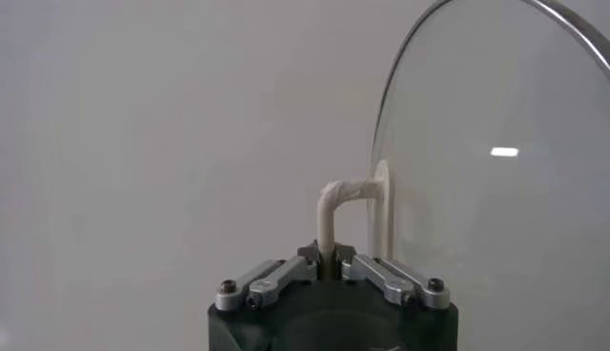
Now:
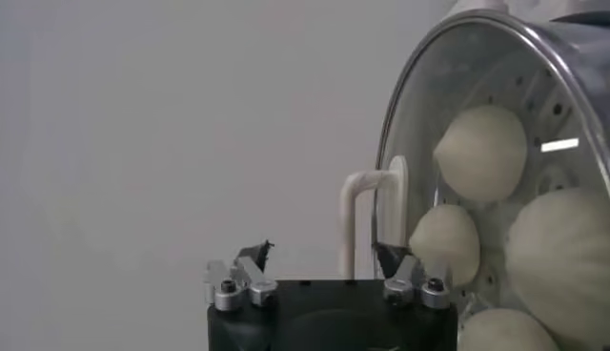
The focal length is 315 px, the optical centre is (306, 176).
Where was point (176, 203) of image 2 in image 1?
[258, 14]
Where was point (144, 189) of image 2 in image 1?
[228, 13]
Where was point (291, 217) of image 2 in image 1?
out of view
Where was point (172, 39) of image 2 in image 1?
out of view
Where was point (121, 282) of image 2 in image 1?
[232, 99]
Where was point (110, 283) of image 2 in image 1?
[223, 102]
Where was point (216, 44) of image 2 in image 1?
out of view
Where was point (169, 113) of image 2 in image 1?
out of view
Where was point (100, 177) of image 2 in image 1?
[190, 17]
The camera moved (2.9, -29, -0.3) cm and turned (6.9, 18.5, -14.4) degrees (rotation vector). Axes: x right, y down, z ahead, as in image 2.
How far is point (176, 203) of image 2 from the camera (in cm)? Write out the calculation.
In image 1: (258, 14)
Lens distortion: small
Without the rotation = (258, 14) rotated by (-6.9, -18.5, 14.4) degrees = (192, 28)
Shift in y = 28 - 203 = -175 px
Pixels from centre = 28 - 176 = -148 px
Depth = (focal length × move down - pixels from centre × move ahead) / shift = (315 × (-29) - (-148) × (-0.3)) / (-175) = (-9135 - 44.4) / (-175) = -9179.4 / (-175) = 52.5 cm
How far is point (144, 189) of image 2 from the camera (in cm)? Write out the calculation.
In image 1: (228, 13)
Lens distortion: small
Without the rotation = (228, 13) rotated by (-6.9, -18.5, 14.4) degrees = (160, 15)
Shift in y = 15 - 189 = -174 px
Pixels from centre = 15 - 176 = -161 px
Depth = (focal length × move down - pixels from centre × move ahead) / shift = (315 × (-29) - (-161) × (-0.3)) / (-174) = (-9135 - 48.3) / (-174) = -9183.3 / (-174) = 52.8 cm
